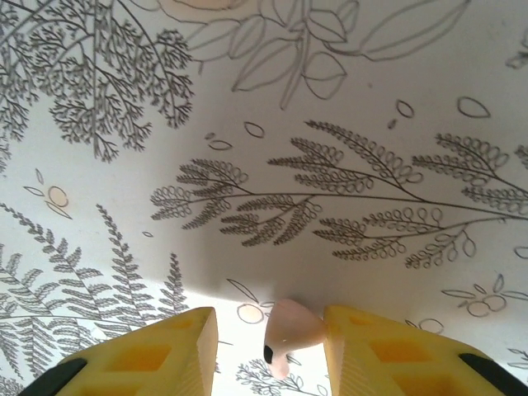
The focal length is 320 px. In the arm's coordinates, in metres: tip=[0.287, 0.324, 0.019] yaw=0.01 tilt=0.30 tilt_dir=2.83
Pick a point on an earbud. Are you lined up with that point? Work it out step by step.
Earbud: at (293, 331)
Where the gripper would land: (270, 320)
Offset right in the picture ≈ 0.007 m
Offset up in the picture ≈ 0.000 m
Picture right, in the arm's axes = (cos(yaw), sin(yaw)) = (cos(0.01), sin(0.01)) = (1.000, 0.010)
Picture up, in the arm's axes = (-sin(yaw), cos(yaw)) = (-0.010, 1.000)
Move = offset right × picture right + offset up × picture up = 0.007 × (1.000, 0.010) + 0.000 × (-0.010, 1.000) = (0.007, 0.000) m
New position = tip + move = (0.287, 0.324) + (0.007, 0.000) = (0.294, 0.324) m
Length of the move = √(0.007² + 0.000²) = 0.007 m
Lined up (within 0.02 m)? 0.007 < 0.02, so yes
